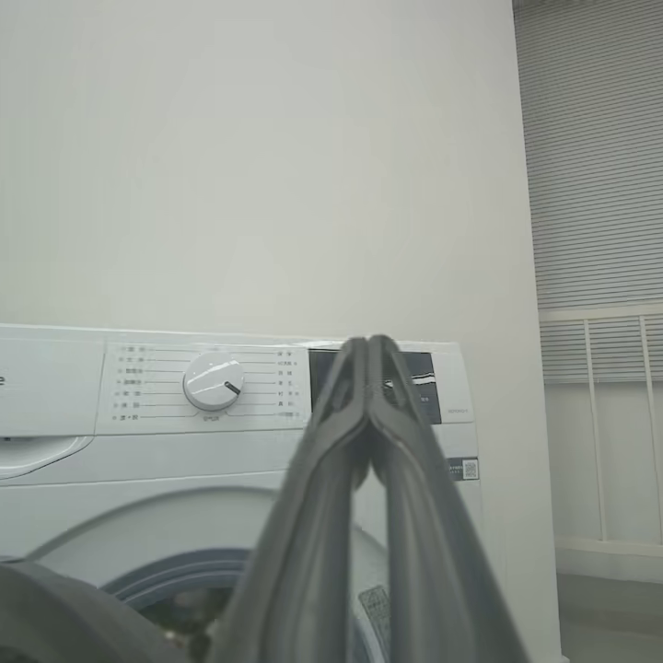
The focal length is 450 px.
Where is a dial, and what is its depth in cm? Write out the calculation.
Pixel: (211, 380)
Endpoints: (182, 381), (244, 381)
Apparent span = 244 - 182 = 62 px
True span ≈ 5.6 cm
Depth = focal length * true span / apparent span = 450 * 5.6 / 62 = 40.6 cm
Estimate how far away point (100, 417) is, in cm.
40.2
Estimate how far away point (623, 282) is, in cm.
145.1
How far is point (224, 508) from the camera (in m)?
0.43
